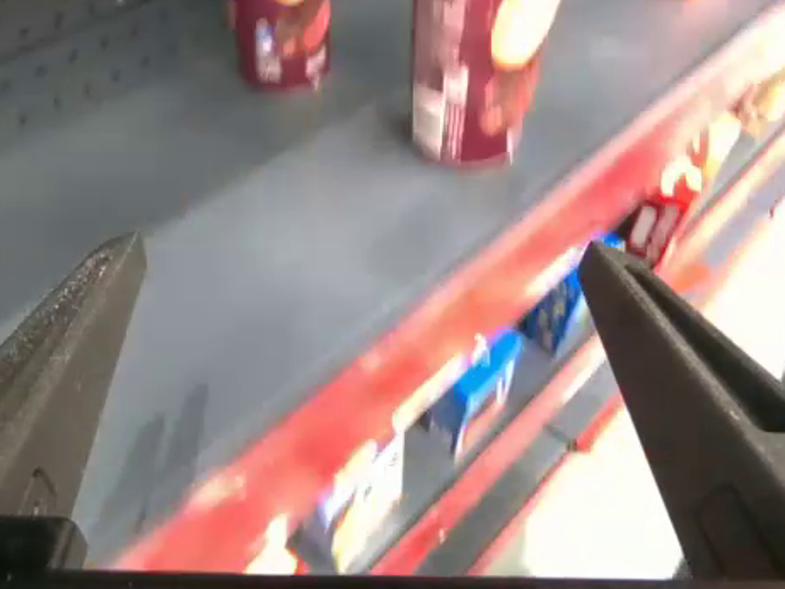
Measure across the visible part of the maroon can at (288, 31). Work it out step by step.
True span ≈ 6.6 cm
Opposite edges: (234, 31), (328, 31)
Span in the image = 328 - 234 = 94 px
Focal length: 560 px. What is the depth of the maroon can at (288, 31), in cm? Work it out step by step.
Distance from the camera = focal length × true span / span in the image = 560 × 6.6 / 94 = 39.3 cm
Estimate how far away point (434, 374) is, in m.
0.295
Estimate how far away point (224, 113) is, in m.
0.395
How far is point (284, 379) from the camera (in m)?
0.248
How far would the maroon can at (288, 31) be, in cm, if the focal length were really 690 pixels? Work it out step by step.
Distance from the camera = focal length × true span / span in the image = 690 × 6.6 / 94 = 48.4 cm
